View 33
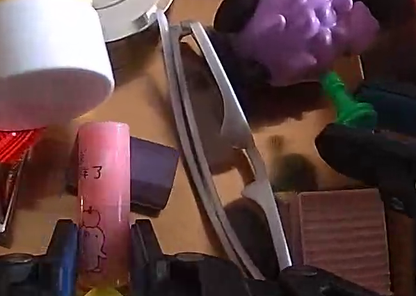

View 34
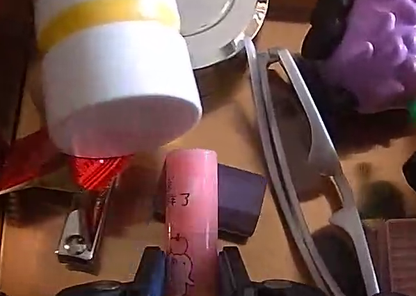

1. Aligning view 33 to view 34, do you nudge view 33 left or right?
right
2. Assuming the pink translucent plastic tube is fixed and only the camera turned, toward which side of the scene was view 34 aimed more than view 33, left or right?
left
